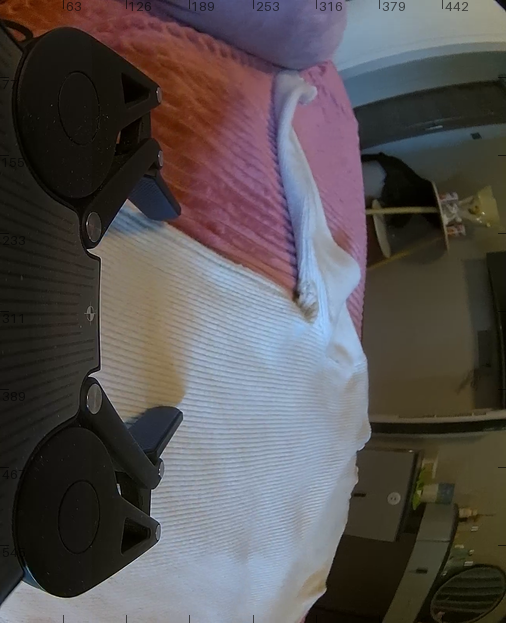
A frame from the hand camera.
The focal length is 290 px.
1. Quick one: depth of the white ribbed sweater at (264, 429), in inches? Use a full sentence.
The estimated depth of the white ribbed sweater at (264, 429) from the camera is 8.2 inches.
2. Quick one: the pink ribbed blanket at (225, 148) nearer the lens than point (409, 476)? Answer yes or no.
yes
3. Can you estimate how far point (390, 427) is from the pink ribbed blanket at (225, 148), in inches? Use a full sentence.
The direct distance between the pink ribbed blanket at (225, 148) and point (390, 427) works out to 53.2 inches.
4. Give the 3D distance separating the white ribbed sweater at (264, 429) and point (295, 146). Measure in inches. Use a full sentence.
As the crow flies, the white ribbed sweater at (264, 429) to point (295, 146) is 11.0 inches.
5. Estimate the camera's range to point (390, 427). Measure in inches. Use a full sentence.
The depth of point (390, 427) is 46.0 inches.
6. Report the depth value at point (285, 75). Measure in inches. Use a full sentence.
The depth of point (285, 75) is 11.7 inches.
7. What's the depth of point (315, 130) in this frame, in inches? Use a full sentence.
The depth of point (315, 130) is 14.1 inches.
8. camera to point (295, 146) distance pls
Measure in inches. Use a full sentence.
Seen from the camera, point (295, 146) lies at a depth of 10.9 inches.
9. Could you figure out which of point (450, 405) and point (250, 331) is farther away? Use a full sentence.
Between point (450, 405) and point (250, 331), the more distant from the lens is point (450, 405).
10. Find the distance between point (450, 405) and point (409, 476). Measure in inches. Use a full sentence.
A string stretched from point (450, 405) to point (409, 476) would measure 23.7 inches.
